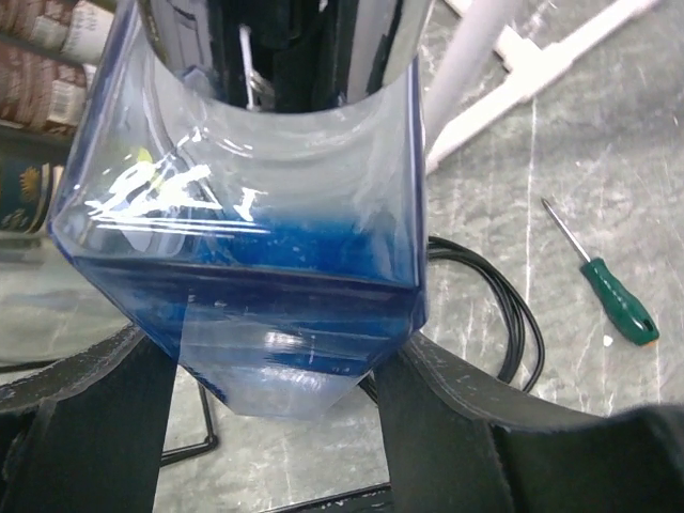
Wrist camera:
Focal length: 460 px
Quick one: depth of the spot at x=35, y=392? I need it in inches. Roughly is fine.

about 3 in

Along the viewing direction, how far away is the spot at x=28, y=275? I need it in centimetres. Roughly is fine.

about 40 cm

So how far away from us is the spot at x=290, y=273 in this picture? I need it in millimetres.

about 66 mm

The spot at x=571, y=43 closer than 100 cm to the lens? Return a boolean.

true

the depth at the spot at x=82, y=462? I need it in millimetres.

about 74 mm

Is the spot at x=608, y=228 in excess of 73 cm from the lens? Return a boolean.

false

